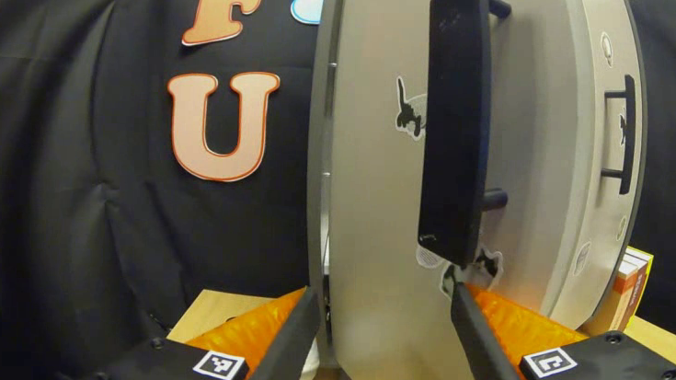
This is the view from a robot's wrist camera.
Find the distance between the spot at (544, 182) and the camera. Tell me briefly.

The range from the camera to the spot at (544, 182) is 11.2 cm.

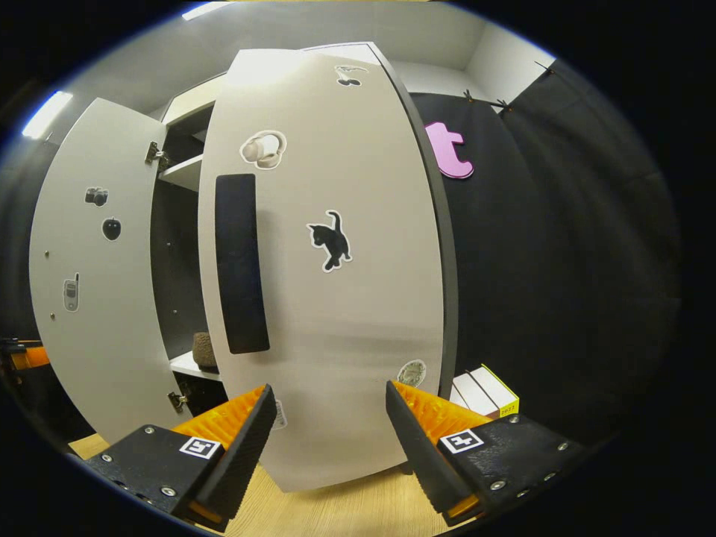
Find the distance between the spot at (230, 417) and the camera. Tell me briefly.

The range from the camera to the spot at (230, 417) is 8.6 cm.

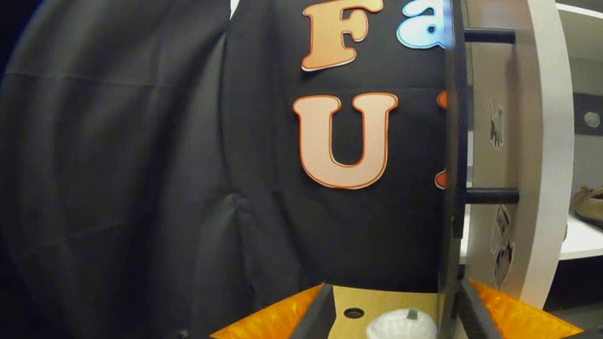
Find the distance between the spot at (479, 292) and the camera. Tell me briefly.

The range from the camera to the spot at (479, 292) is 10.8 cm.

